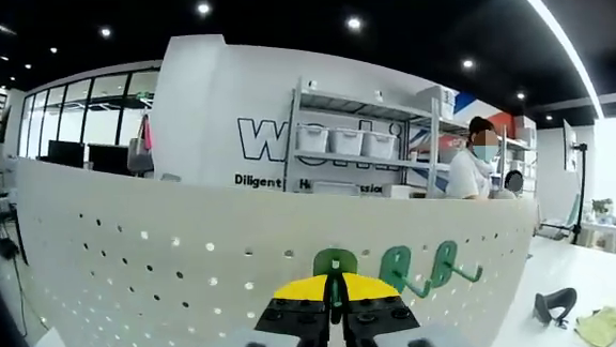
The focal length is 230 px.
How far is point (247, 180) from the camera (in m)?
2.383
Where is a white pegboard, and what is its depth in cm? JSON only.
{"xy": [150, 268], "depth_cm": 10.9}
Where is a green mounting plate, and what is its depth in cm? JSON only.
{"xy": [323, 262], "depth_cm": 11.9}
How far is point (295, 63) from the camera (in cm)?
249.2
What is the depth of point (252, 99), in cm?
236.9
